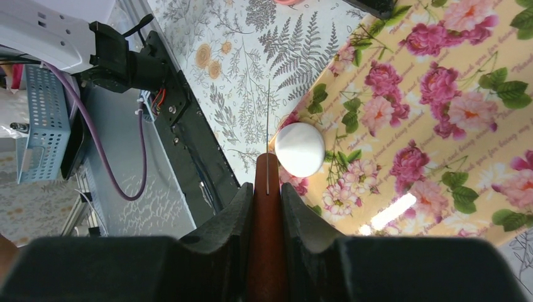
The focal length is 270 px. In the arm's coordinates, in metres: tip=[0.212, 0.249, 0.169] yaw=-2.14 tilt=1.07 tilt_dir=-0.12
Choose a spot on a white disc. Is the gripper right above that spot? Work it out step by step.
White disc: pixel (300, 149)
Where the gripper would land: (368, 175)
Gap right in the picture ≈ -0.072 m
Gap up in the picture ≈ 0.029 m
Picture right, in the arm's axes = (cos(yaw), sin(yaw)) = (cos(-2.14), sin(-2.14)) = (-0.539, -0.842)
Picture up, in the arm's axes = (-sin(yaw), cos(yaw)) = (0.842, -0.539)
Move = gap right × picture right + gap up × picture up = -0.072 × (-0.539, -0.842) + 0.029 × (0.842, -0.539) = (0.063, 0.045) m
New position = tip + move = (0.212, 0.249) + (0.063, 0.045) = (0.275, 0.294) m
Length of the move = √(0.063² + 0.045²) = 0.077 m
Lined up (within 0.02 m)? 0.077 ≥ 0.02, so no
